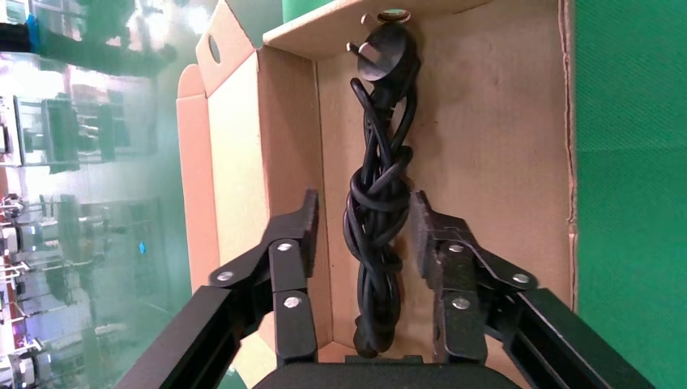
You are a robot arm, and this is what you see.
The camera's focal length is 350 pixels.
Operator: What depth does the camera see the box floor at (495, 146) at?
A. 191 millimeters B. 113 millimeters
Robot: A. 191 millimeters
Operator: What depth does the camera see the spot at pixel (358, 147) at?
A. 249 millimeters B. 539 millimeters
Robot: A. 249 millimeters
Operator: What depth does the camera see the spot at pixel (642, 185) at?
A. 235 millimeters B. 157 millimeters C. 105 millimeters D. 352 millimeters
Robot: B. 157 millimeters
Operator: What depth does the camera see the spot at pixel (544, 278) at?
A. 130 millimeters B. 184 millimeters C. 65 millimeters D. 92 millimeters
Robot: B. 184 millimeters
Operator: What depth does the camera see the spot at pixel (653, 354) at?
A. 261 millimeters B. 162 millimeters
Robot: B. 162 millimeters
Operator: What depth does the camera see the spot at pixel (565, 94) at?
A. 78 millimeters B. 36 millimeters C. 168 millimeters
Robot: C. 168 millimeters
